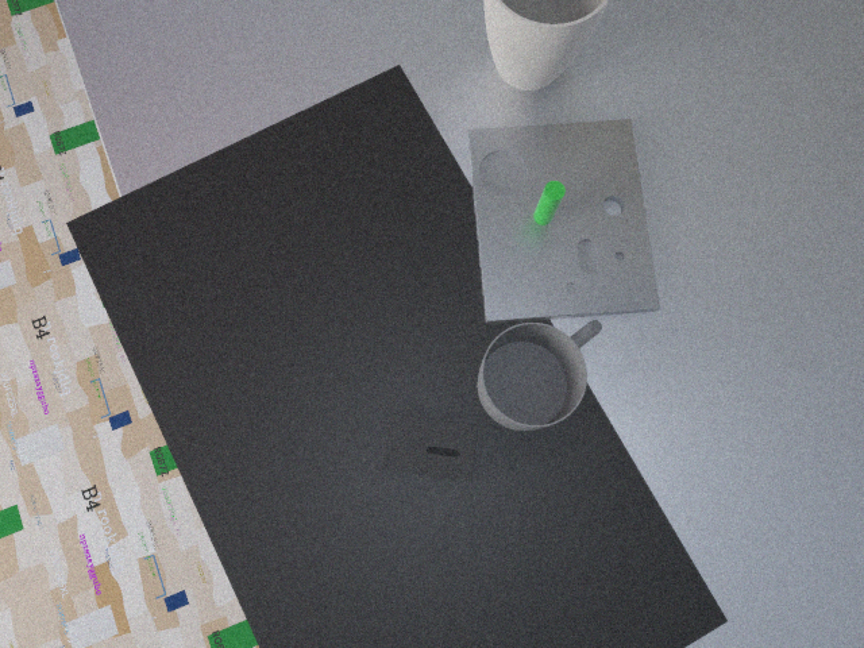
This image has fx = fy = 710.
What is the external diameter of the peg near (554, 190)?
1.5cm.

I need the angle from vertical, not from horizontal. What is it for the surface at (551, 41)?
3 deg.

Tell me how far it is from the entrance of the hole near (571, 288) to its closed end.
0.3cm.

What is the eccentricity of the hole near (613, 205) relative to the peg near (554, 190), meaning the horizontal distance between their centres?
5.6cm.

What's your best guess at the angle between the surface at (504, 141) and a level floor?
0 deg.

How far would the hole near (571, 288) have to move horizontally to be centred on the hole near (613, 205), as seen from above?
7.6cm.

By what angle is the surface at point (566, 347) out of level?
88 deg.

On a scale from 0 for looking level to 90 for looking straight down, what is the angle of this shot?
77 deg.

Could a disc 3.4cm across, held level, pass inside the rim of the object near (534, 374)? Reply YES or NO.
YES.

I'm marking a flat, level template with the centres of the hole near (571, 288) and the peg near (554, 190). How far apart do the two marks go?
6.1cm.

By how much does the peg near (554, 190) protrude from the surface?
5.0cm.

